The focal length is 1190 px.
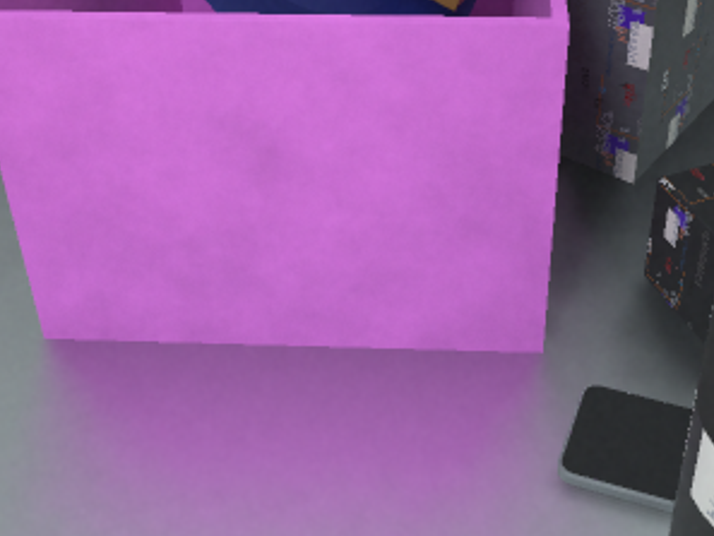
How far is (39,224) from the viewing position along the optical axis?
0.67 metres

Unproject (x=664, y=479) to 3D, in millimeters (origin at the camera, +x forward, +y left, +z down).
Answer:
(625, -160, 109)

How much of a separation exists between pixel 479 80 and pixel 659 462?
0.22m

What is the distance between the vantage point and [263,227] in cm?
66.3

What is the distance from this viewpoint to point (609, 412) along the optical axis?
2.169 ft

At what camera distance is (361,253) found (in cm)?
67.0

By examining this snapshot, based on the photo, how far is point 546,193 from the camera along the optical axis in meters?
0.63

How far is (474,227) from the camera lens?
65.1cm

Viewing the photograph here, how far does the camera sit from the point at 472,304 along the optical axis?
68.8 cm

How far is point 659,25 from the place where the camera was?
75.5 cm

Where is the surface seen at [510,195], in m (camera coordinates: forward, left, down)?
(0.635, -0.082, -0.039)

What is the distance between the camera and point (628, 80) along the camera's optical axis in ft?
2.57

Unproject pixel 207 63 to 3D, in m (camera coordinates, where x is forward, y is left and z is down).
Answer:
(0.596, 0.075, -0.103)
